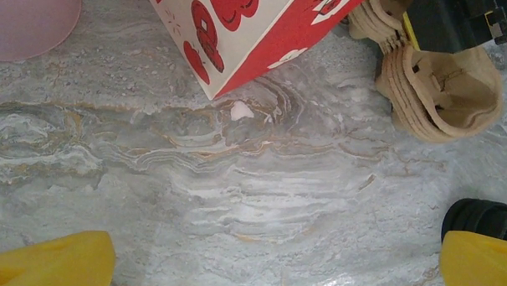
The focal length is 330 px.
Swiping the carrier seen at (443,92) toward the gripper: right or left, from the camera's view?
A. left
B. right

A

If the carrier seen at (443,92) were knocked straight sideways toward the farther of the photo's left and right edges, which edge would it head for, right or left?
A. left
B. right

A

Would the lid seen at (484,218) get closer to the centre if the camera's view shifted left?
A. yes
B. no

B

